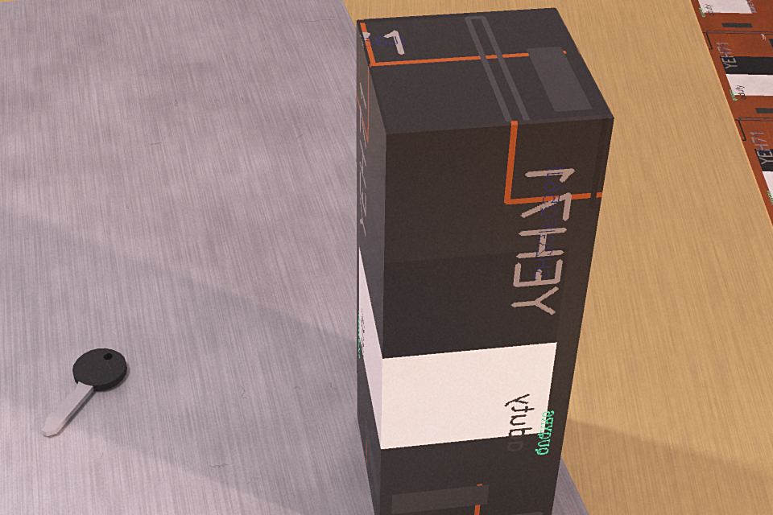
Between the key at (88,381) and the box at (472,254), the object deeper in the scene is the key.
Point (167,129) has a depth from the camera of 67.6 cm.
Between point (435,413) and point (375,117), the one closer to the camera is point (375,117).
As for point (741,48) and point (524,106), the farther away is point (741,48).
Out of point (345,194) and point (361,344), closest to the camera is point (361,344).
